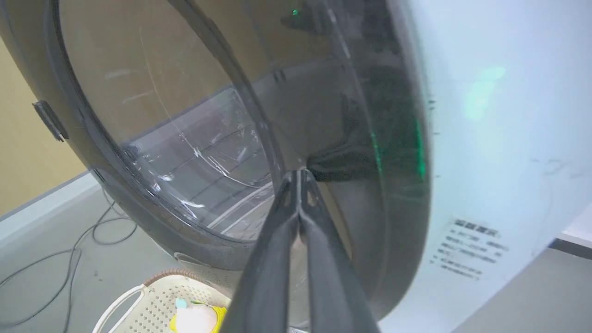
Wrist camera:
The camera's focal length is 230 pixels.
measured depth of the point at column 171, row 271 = 45.4 centimetres
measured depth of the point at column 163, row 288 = 46.4 centimetres
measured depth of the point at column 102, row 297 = 57.3 centimetres
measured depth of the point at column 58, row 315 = 53.6 centimetres
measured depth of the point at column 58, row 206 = 84.6 centimetres
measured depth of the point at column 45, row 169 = 77.1 centimetres
